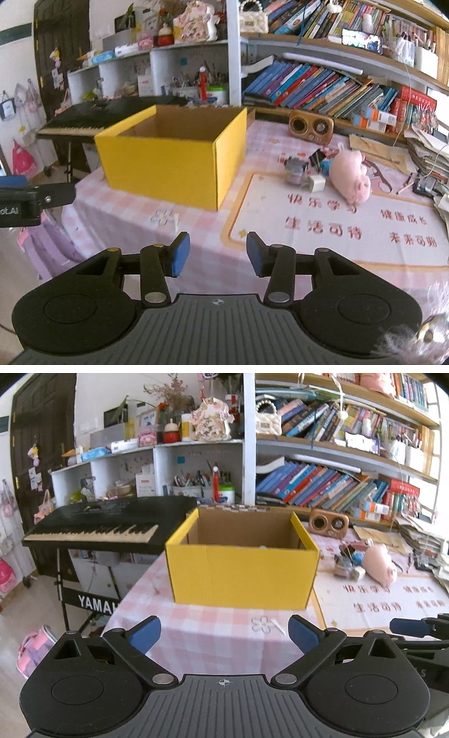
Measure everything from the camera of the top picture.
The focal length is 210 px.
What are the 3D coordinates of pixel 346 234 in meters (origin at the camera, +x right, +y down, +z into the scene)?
(0.205, 0.076, 0.281)

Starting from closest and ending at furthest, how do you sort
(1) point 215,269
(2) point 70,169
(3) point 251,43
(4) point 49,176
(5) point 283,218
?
(1) point 215,269, (5) point 283,218, (3) point 251,43, (2) point 70,169, (4) point 49,176

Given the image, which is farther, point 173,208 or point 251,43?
point 251,43

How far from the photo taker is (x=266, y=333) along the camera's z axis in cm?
4.2

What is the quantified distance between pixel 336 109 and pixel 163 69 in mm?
820

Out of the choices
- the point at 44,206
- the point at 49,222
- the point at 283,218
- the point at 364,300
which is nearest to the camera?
the point at 364,300

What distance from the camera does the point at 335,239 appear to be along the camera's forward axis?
27.7 centimetres

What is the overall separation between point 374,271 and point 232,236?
222 mm

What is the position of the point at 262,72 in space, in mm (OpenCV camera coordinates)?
(181, -447, 721)

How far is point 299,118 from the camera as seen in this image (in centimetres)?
55.7

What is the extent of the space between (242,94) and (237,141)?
462mm

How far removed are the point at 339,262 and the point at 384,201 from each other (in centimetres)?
40.4

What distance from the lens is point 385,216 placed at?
30.3 cm

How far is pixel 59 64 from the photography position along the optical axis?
4.282 feet

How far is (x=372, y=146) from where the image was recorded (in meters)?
0.546

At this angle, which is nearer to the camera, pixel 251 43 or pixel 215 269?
pixel 215 269

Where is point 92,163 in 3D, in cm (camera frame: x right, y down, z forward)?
(-96.2, -18.1, 141.2)

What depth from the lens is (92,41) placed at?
43.04 inches

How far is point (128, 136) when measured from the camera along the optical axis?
0.424 metres

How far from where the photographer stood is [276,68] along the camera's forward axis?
69.3 centimetres

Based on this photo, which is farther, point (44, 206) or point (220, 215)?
point (220, 215)

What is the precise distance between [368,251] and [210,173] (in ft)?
0.898

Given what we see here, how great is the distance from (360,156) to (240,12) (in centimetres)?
63.6
